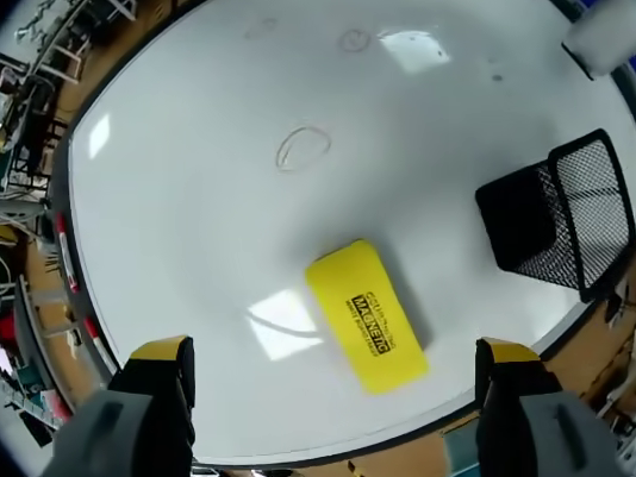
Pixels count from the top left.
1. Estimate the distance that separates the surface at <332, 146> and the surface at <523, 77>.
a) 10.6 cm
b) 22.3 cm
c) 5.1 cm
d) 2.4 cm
b
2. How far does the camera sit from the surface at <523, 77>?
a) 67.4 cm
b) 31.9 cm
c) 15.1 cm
c
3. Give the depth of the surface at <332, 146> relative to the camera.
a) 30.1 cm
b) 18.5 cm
b
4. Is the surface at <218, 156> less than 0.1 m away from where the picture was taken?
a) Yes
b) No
b
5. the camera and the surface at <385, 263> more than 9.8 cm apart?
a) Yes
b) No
a
